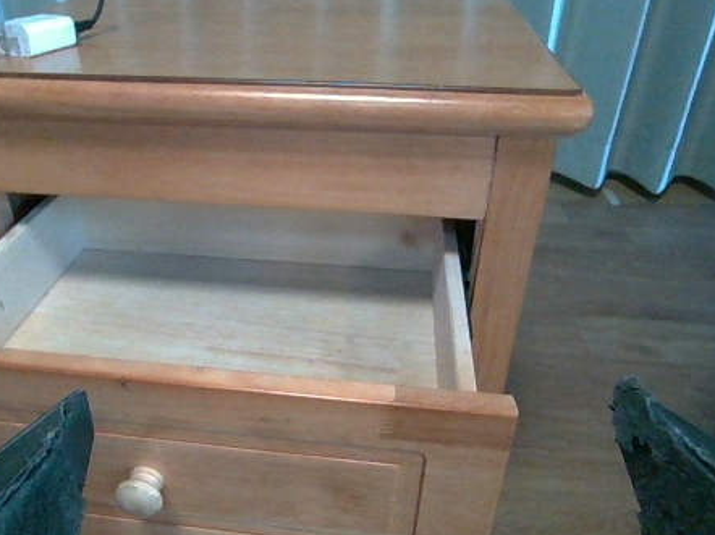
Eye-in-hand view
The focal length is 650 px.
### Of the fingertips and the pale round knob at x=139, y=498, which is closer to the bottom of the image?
The pale round knob at x=139, y=498 is nearer the bottom of the image than the fingertips.

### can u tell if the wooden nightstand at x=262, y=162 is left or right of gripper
Aligning the TCP with the wooden nightstand at x=262, y=162 requires a shift to the left.

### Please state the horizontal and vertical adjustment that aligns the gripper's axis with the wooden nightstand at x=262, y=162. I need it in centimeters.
The sideways and vertical offset from the gripper's axis to the wooden nightstand at x=262, y=162 is 2.8 centimeters to the left and 9.1 centimeters down.

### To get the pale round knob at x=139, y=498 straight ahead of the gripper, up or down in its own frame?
To aim directly at the pale round knob at x=139, y=498, the end effector must shift, in its own frame, down.

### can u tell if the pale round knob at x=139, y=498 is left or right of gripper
Aligning the TCP with the pale round knob at x=139, y=498 requires a shift to the left.

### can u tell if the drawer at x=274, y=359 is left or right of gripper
Aligning the TCP with the drawer at x=274, y=359 requires a shift to the left.

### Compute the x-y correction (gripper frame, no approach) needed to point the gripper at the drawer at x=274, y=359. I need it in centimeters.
The sideways and vertical offset from the gripper's axis to the drawer at x=274, y=359 is 2.2 centimeters to the left and 23.6 centimeters down.

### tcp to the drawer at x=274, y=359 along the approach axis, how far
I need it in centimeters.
The drawer at x=274, y=359 lies ahead of the gripper tips, along the gripper axis, by 30.8 centimeters.

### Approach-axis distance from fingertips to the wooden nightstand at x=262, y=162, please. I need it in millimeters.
For the fingertips to be even with the wooden nightstand at x=262, y=162, the arm must advance 338 millimeters.

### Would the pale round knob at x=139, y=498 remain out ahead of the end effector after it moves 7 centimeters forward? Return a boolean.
True

